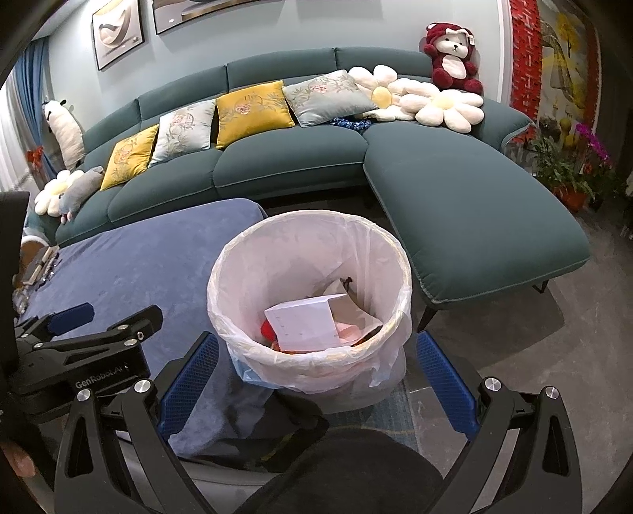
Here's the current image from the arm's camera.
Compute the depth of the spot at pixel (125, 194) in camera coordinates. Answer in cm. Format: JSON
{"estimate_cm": 99}
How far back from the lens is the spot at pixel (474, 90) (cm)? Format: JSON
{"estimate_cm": 110}
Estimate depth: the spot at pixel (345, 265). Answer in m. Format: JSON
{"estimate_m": 0.42}
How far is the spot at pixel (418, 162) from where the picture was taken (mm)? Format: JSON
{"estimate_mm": 769}
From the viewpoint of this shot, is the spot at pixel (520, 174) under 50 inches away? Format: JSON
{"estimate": true}
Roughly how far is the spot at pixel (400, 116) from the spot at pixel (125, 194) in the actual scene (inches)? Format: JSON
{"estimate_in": 63}
